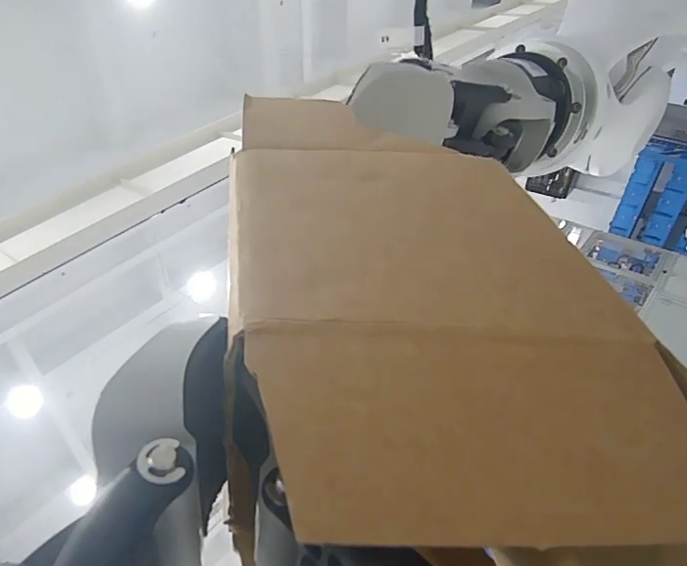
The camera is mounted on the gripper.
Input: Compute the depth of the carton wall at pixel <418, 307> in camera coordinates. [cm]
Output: 10.4 cm
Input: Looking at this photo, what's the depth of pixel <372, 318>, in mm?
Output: 98 mm
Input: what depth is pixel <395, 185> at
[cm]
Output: 14.1 cm
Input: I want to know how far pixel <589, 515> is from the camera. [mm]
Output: 78 mm
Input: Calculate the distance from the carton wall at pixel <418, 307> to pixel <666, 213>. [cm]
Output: 647.3 cm
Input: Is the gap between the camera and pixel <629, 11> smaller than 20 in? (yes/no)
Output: yes
